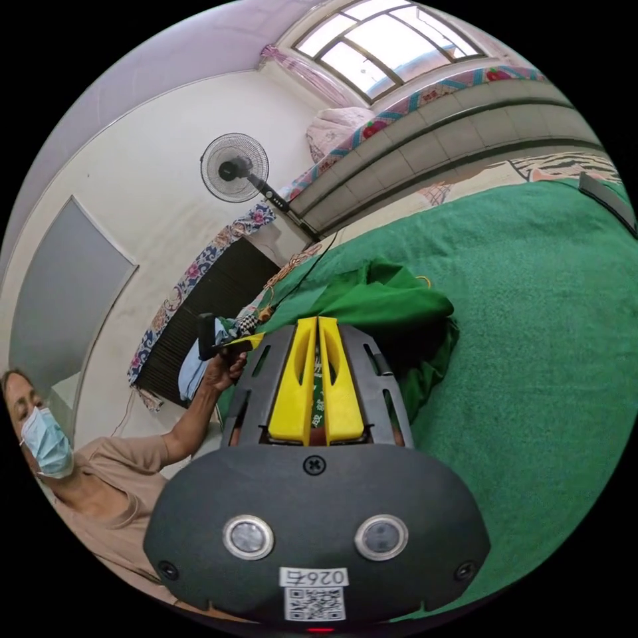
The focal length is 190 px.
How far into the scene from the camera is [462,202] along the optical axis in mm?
318

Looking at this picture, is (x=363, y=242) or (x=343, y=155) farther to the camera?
(x=343, y=155)

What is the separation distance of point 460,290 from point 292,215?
1.51m

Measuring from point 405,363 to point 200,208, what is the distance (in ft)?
6.13

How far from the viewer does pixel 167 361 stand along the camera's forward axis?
1084 millimetres

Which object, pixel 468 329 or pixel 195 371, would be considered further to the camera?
pixel 195 371

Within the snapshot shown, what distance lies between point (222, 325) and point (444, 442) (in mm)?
884

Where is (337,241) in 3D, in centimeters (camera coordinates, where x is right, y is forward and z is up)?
(7.5, 82.2, 37.3)

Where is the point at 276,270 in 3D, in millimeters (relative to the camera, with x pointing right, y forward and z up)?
(-387, 1541, 443)

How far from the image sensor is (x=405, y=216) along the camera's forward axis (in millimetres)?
518

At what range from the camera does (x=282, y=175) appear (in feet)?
5.52

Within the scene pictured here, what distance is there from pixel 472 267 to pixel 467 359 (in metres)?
0.16

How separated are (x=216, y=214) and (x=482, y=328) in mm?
1863

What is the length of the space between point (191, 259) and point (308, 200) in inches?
43.12

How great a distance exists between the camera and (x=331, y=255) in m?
0.71

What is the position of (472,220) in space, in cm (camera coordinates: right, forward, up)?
(31.3, 27.5, 20.9)

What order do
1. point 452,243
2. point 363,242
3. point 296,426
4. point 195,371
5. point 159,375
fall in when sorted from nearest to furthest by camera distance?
point 296,426
point 452,243
point 363,242
point 195,371
point 159,375

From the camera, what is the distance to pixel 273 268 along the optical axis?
153.0cm

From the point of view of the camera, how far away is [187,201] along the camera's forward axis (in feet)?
3.86

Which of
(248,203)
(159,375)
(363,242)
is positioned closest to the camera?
(363,242)

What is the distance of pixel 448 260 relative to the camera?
0.28 m

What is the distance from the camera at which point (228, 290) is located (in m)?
1.34

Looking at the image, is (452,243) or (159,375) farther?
(159,375)
